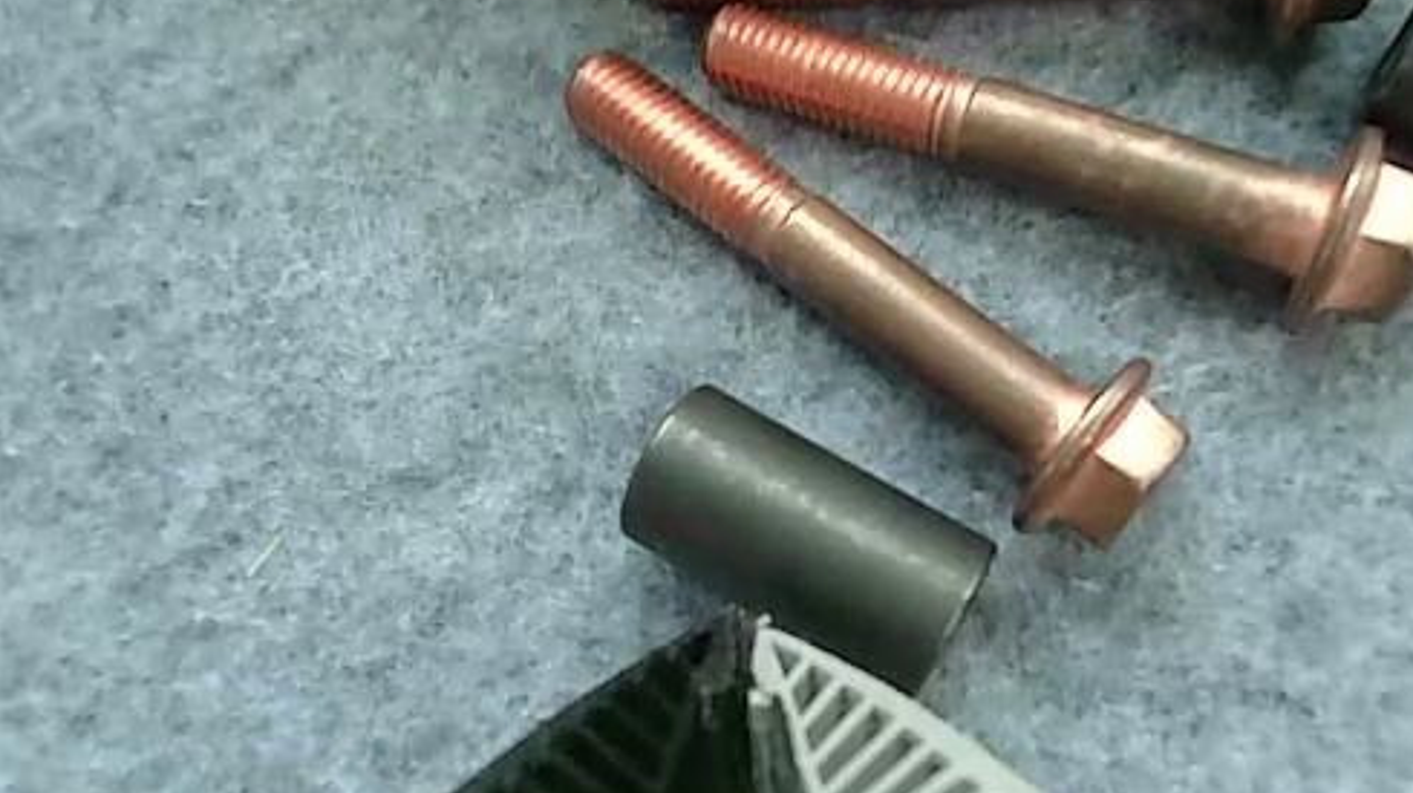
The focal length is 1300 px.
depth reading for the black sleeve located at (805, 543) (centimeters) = 12.3
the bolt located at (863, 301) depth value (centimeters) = 13.2
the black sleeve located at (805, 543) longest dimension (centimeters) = 3.4
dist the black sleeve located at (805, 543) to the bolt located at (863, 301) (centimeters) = 2.6
